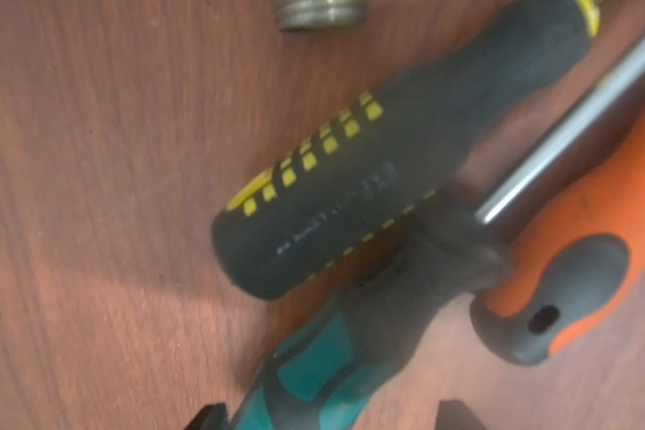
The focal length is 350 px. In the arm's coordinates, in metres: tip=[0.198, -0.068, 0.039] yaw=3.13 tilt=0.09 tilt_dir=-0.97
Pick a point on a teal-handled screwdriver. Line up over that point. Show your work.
Teal-handled screwdriver: at (319, 374)
Spot straight below the gripper: (337, 407)
Gap right in the picture ≈ -0.005 m
Gap up in the picture ≈ 0.008 m
Picture right, in the arm's axes = (cos(yaw), sin(yaw)) = (cos(3.13), sin(3.13)) = (-1.000, 0.012)
Picture up, in the arm's axes = (-sin(yaw), cos(yaw)) = (-0.012, -1.000)
Move = gap right · picture right + gap up · picture up = -0.005 · (-1.000, 0.012) + 0.008 · (-0.012, -1.000) = (0.005, -0.008) m
New position = tip + move = (0.198, -0.068) + (0.005, -0.008) = (0.203, -0.076) m
Distance to move = √(0.005² + (-0.008)²) = 0.009 m
Lined up already (within 0.02 m)? 0.009 < 0.02, so yes
